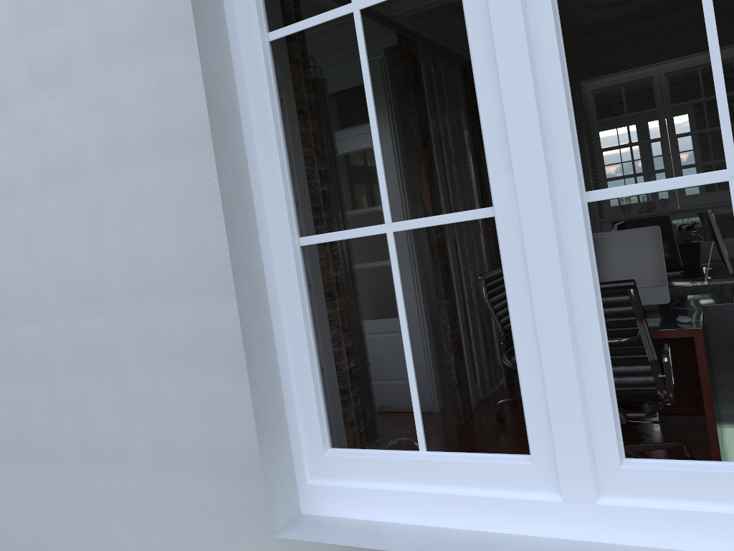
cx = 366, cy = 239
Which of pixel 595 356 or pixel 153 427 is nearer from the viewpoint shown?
pixel 595 356

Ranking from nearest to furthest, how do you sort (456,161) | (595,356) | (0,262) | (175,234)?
(595,356) → (175,234) → (0,262) → (456,161)

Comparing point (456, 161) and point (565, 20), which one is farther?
point (565, 20)

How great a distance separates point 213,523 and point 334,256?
1.61m

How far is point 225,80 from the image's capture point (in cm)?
166

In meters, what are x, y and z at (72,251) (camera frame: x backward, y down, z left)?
(-2.27, 0.04, 1.05)

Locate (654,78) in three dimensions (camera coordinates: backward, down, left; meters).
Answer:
(-6.60, -1.68, -2.98)

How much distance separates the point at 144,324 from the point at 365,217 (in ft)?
9.82

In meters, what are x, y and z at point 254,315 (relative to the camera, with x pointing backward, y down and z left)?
(-1.64, 0.19, 0.29)

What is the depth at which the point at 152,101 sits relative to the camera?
2030mm

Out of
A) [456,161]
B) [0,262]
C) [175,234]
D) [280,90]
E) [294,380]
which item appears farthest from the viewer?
[456,161]

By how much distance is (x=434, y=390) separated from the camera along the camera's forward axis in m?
4.82

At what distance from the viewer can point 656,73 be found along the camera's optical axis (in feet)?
21.6

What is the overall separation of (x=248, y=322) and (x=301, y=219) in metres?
1.61

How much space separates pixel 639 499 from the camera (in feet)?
4.27

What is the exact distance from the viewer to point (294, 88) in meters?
3.29

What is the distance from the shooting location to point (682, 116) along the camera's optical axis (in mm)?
6509

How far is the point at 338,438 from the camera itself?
10.6ft

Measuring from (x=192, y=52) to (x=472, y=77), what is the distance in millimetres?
4040

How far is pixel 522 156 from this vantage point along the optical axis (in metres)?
1.35

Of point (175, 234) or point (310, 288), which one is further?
point (310, 288)

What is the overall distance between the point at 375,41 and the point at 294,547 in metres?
3.74

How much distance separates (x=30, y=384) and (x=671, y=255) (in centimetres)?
434
